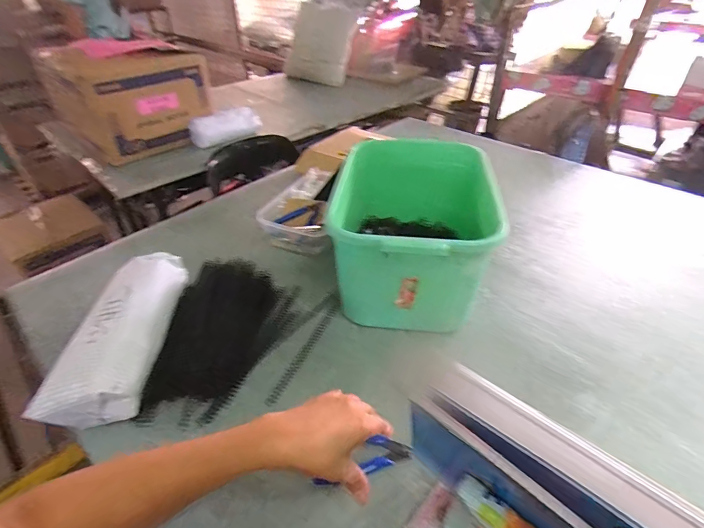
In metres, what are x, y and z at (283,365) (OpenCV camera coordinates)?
(-0.100, 0.148, 0.558)

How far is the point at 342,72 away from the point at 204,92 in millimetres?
1189

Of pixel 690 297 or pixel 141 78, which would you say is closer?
pixel 690 297

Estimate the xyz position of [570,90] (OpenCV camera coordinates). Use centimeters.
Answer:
(113.1, -89.8, 198.4)

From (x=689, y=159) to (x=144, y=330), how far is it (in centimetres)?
252.0

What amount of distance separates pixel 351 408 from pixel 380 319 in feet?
0.81

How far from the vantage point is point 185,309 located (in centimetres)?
58.8

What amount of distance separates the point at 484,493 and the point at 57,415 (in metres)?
0.48

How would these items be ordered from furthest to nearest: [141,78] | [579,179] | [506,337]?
1. [141,78]
2. [579,179]
3. [506,337]

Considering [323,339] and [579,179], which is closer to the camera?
[323,339]

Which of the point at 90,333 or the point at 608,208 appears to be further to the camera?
the point at 608,208

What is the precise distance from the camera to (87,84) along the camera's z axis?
5.863 feet

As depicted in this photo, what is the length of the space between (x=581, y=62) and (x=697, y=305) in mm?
1770

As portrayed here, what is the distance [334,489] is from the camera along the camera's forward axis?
1.395ft

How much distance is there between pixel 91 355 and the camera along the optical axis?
488mm

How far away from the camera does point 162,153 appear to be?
5.329 feet

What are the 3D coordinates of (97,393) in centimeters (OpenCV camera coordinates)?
(-29.2, 14.8, 43.8)

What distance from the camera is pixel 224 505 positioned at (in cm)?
41.5

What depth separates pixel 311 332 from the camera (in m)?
0.61

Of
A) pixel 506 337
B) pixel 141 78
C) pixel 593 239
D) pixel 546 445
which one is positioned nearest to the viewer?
pixel 546 445

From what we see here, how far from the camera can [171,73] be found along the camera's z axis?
155.9cm

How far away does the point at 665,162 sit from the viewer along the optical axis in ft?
6.75

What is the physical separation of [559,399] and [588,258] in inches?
14.24
